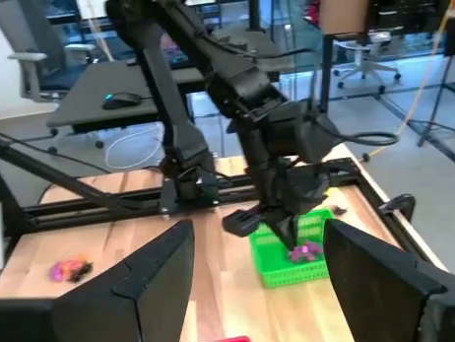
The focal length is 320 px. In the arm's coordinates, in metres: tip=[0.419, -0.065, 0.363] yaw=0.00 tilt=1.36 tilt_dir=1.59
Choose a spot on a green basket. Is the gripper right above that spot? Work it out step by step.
Green basket: at (283, 272)
Where the gripper would land: below the picture
Gap right in the picture ≈ 0.040 m
Gap up in the picture ≈ 0.254 m
Picture right, in the arm's axes = (cos(yaw), sin(yaw)) = (cos(0.00), sin(0.00)) = (1.000, 0.000)
Picture up, in the arm's axes = (-sin(yaw), cos(yaw)) = (0.000, 1.000)
Move = gap right × picture right + gap up × picture up = 0.040 × (1.000, 0.000) + 0.254 × (0.000, 1.000) = (0.040, 0.254) m
New position = tip + move = (0.419, -0.065) + (0.040, 0.254) = (0.459, 0.189) m
Distance to move = √(0.040² + 0.254²) = 0.257 m
Lined up (within 0.02 m)? 0.257 ≥ 0.02, so no
